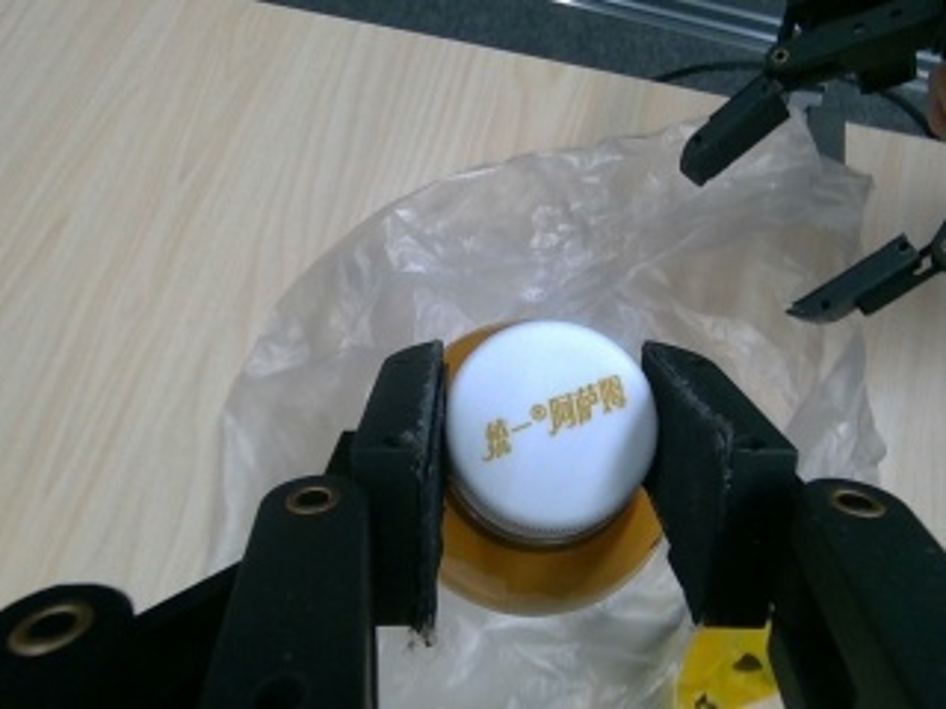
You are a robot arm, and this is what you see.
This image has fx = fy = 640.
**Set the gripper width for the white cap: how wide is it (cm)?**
3.0 cm.

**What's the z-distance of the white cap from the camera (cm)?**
9.0 cm.

